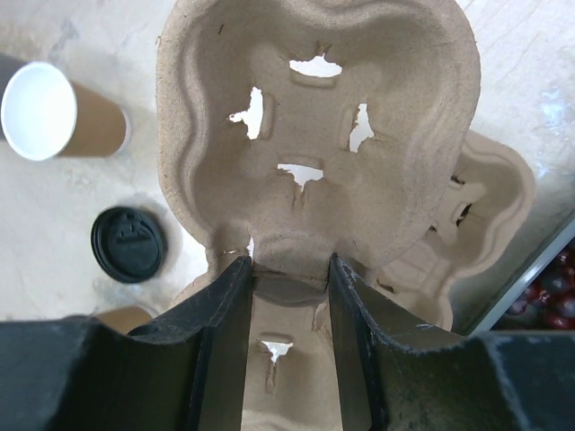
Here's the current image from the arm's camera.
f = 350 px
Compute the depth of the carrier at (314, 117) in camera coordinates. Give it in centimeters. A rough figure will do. about 15 centimeters
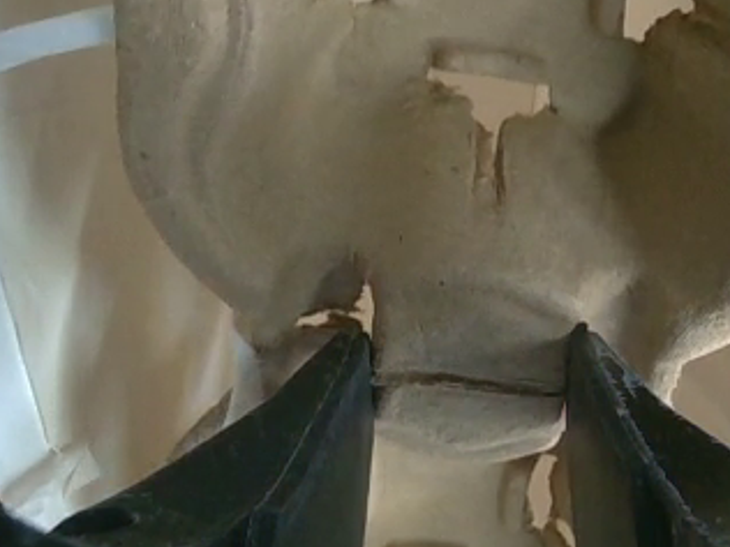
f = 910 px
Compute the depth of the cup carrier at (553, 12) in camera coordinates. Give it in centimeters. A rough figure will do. about 15 centimeters
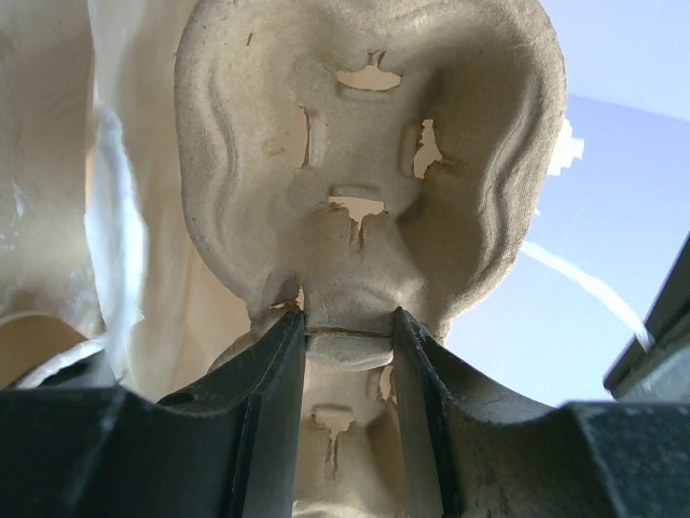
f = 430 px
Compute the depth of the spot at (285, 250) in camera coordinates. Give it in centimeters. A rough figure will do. about 14 centimeters
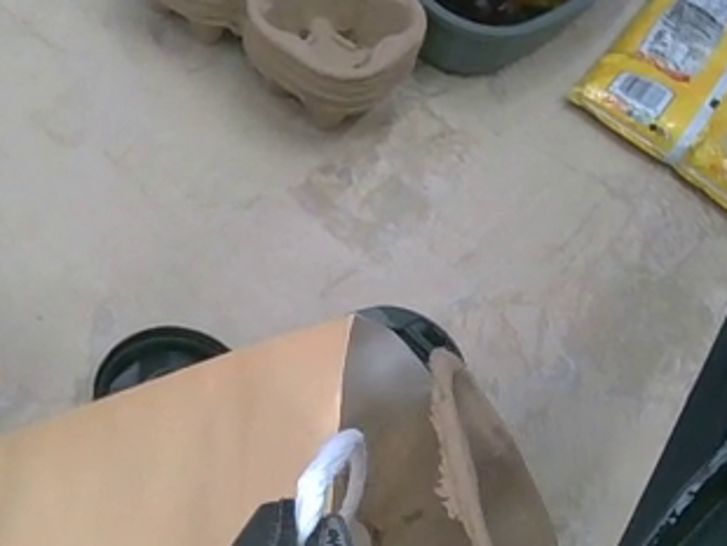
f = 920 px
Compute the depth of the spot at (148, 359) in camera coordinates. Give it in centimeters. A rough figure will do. about 53 centimeters
